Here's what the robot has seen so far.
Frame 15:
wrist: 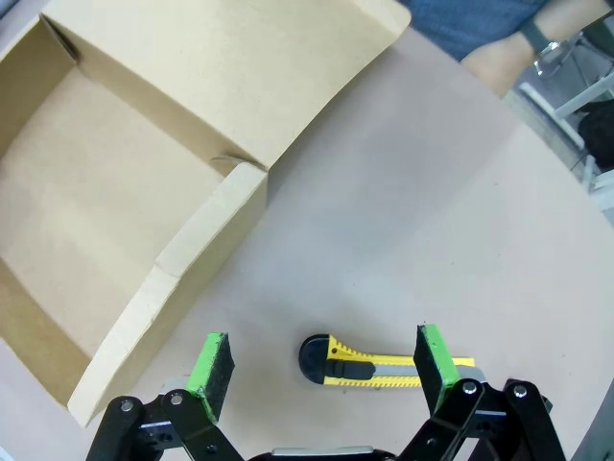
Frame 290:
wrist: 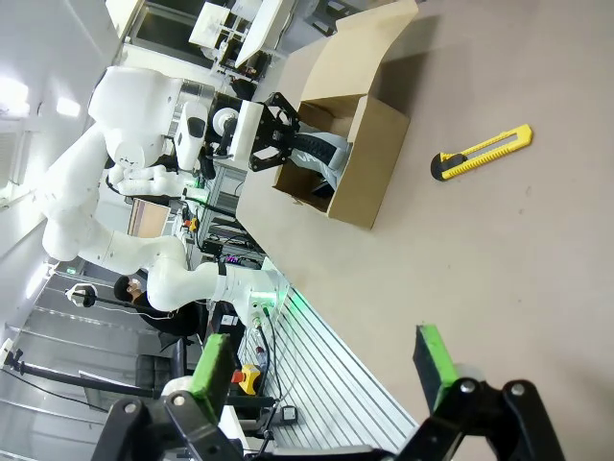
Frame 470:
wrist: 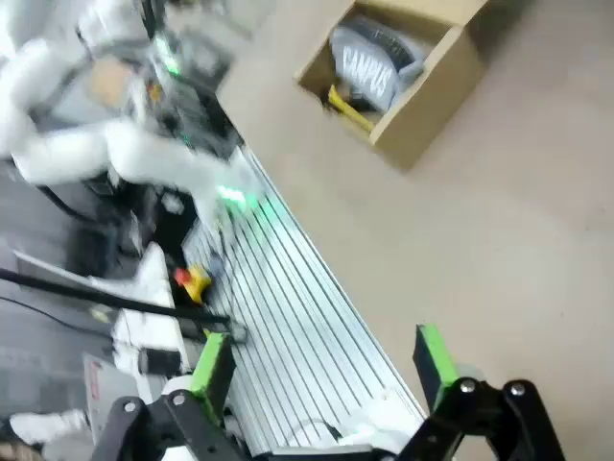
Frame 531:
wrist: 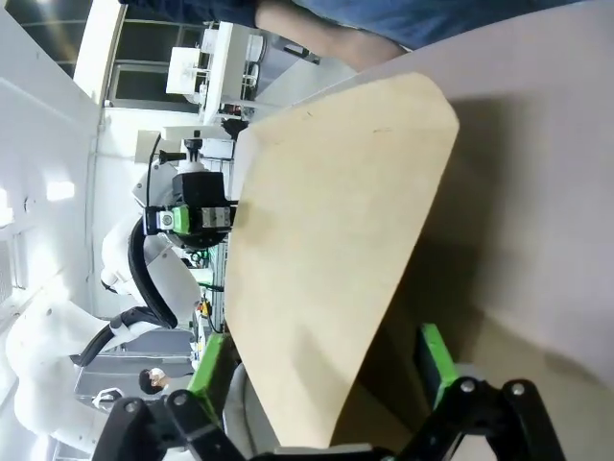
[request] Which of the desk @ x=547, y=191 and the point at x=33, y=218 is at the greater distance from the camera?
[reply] the point at x=33, y=218
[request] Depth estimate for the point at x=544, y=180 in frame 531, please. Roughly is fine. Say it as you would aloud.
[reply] thirteen centimetres
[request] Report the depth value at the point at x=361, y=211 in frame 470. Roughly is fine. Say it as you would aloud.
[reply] forty-eight centimetres
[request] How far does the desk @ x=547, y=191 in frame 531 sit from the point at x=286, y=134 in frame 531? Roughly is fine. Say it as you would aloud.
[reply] nineteen centimetres
